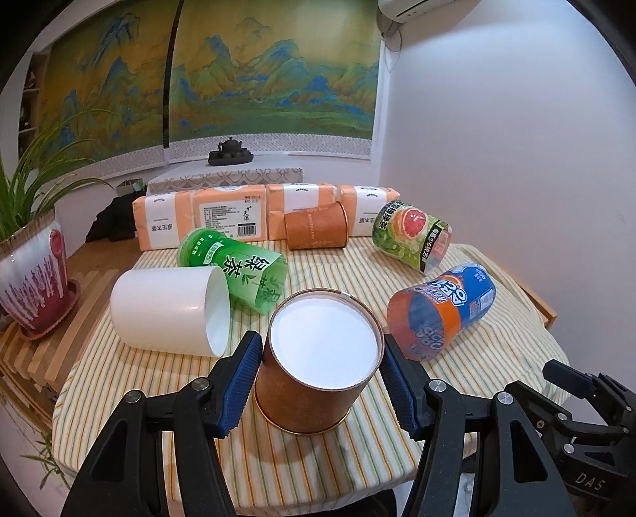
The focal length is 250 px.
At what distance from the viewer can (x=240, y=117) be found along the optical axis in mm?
1327

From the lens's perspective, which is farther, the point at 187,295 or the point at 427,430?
the point at 187,295

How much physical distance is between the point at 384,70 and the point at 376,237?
1.746m

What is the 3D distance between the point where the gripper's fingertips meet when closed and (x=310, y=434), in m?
0.075

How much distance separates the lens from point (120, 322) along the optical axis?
0.467 ft

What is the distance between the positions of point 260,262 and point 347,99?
1691 mm

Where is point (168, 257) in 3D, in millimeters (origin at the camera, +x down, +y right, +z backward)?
(-21, -229, -320)

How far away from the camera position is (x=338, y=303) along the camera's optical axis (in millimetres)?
117

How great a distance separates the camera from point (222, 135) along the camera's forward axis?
1358 mm

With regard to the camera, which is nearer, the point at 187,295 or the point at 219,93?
the point at 187,295

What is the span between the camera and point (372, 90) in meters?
1.379

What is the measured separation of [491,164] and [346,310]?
1050 mm

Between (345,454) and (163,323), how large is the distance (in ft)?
0.506

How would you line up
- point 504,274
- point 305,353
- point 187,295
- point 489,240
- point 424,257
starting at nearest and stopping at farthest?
1. point 305,353
2. point 187,295
3. point 424,257
4. point 504,274
5. point 489,240

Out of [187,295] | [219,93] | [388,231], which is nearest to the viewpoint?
[187,295]

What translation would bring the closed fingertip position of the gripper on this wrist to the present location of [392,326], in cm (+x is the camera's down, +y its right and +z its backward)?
(1.7, 6.7, -8.6)

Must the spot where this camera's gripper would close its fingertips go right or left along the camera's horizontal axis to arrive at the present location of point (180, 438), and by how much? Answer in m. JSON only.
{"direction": "left", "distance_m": 0.038}

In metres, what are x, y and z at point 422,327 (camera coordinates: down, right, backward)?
(0.045, 0.083, -0.183)

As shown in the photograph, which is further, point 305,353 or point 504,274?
point 504,274

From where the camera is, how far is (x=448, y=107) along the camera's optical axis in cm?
90.8

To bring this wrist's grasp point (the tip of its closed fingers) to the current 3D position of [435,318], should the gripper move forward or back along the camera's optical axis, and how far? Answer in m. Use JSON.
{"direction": "forward", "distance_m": 0.038}

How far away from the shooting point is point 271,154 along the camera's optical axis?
1.477 metres

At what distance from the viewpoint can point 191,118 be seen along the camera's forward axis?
1232 millimetres

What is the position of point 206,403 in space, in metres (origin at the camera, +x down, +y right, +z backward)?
(0.044, -0.038, -0.067)

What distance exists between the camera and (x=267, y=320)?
23.3 centimetres

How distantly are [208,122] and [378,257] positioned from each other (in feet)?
5.148

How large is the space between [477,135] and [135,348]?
1251 mm
